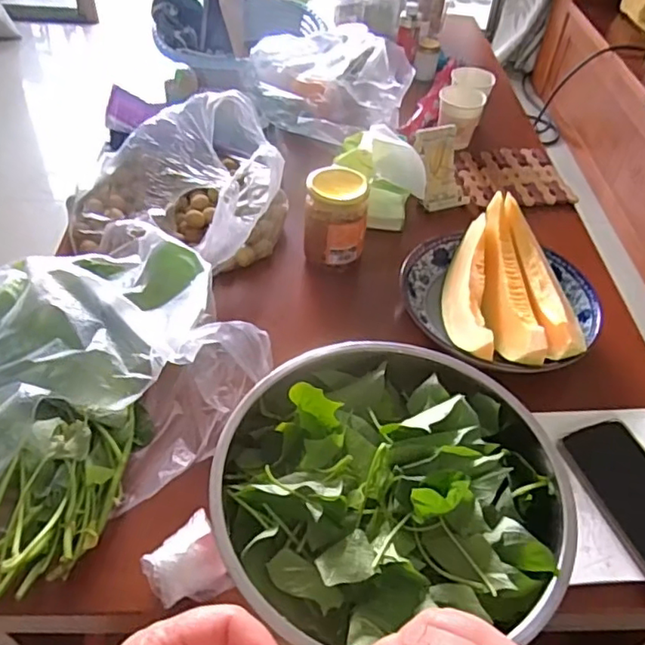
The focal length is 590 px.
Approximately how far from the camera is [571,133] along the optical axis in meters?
1.717

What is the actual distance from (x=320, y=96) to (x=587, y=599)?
740 mm

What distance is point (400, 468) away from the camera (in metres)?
0.447

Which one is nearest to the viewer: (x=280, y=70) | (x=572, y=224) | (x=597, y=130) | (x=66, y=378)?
(x=66, y=378)

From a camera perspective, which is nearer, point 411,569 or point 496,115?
point 411,569

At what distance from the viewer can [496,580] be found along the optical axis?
404 millimetres

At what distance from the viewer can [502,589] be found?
1.306 ft

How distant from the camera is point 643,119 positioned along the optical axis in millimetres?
1368

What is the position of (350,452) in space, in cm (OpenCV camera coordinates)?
(2.2, 10.2, 46.7)

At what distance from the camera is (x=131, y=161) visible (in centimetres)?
76.4

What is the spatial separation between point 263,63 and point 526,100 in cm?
148.3

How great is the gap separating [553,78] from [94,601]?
6.589 ft

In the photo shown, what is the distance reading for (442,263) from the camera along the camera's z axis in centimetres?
72.3

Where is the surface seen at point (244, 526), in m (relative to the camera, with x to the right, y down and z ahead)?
(-0.059, 0.155, 0.448)

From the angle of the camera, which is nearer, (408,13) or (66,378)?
(66,378)

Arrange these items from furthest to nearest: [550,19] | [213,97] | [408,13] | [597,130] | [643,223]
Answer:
[550,19]
[597,130]
[643,223]
[408,13]
[213,97]

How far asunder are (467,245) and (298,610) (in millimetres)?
458

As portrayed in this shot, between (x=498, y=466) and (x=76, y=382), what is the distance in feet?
1.098

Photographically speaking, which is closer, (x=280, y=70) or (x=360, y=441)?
(x=360, y=441)

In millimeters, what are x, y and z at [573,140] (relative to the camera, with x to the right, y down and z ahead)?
(724, -526, 1708)

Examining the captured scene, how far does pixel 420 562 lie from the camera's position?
427mm

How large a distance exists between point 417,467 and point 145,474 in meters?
0.245

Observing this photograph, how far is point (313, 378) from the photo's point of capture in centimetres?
52.6
